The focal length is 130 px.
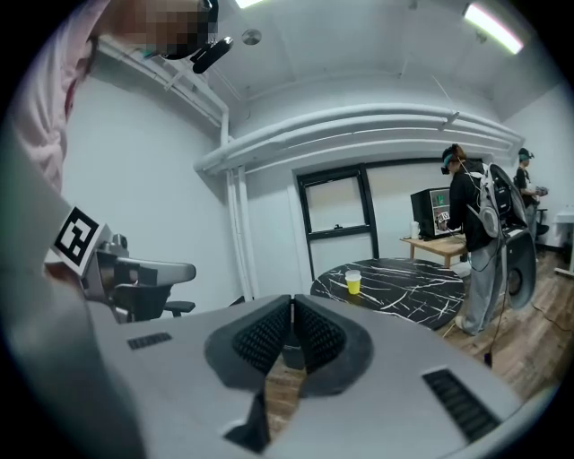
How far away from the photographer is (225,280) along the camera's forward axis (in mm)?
1722

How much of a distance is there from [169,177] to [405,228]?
9.765 feet

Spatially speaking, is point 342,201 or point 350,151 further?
point 342,201

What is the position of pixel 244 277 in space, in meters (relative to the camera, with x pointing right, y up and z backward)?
(-0.617, -0.648, -1.652)

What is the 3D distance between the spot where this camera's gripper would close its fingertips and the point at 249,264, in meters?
1.627

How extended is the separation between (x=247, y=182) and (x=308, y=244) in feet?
4.122

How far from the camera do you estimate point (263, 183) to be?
1.779 m

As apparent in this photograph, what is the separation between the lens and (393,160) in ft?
5.103

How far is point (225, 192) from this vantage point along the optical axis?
2002mm

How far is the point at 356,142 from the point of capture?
1440 mm

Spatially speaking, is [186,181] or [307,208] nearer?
[186,181]

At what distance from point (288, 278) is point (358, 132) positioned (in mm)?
2036

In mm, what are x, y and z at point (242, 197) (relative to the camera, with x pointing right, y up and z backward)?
(-617, 376, -1621)

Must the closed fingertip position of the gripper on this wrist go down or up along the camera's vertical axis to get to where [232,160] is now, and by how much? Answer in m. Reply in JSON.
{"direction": "up", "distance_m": 0.896}

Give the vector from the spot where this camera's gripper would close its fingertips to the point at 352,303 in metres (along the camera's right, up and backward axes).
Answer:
(0.261, -0.263, -0.390)

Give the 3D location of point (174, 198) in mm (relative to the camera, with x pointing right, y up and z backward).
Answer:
(-1266, 314, -1180)

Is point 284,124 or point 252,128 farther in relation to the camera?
point 252,128

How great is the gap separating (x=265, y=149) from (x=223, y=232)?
1.271 m

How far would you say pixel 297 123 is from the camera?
3.562 feet

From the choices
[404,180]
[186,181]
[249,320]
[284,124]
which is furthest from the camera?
[404,180]

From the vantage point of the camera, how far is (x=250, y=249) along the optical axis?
1616 mm

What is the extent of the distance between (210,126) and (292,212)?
1.969m

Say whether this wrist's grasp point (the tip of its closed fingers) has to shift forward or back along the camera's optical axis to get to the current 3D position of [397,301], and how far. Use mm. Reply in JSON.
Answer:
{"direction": "forward", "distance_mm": 308}

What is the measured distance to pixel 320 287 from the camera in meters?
0.709

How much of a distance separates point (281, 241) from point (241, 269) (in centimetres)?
62.9

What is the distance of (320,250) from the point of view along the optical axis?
190.4 cm

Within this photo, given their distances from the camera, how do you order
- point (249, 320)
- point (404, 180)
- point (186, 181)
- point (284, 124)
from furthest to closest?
point (404, 180) > point (186, 181) > point (284, 124) > point (249, 320)
